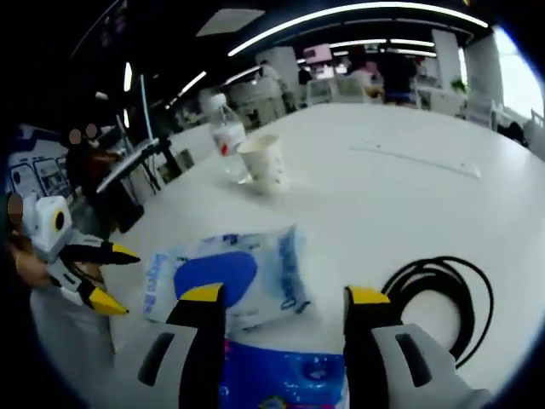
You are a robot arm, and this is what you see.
the bottle depth from viewpoint (millimeters)	278
width (the cup) (millimeters)	55
camera depth of the cup (millimeters)	238
the cup at pixel (260, 152) ↔ the bottle at pixel (227, 129) distance (millimeters)	94
